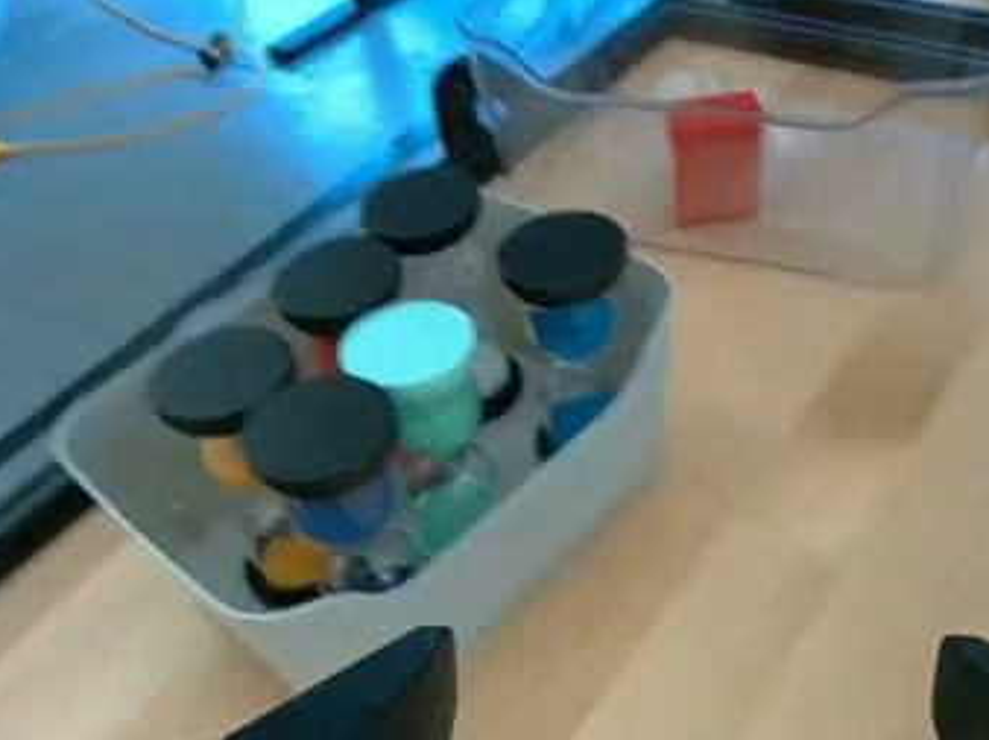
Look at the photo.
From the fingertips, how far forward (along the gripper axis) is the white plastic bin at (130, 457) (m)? 0.234 metres
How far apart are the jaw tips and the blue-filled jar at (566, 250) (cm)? 24.9 centimetres
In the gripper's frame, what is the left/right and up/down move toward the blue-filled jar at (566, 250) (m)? left: 0.024 metres; up: 0.027 metres
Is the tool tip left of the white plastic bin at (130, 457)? no
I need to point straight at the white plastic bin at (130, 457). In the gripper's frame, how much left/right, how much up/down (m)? left: 0.184 metres; down: 0.046 metres
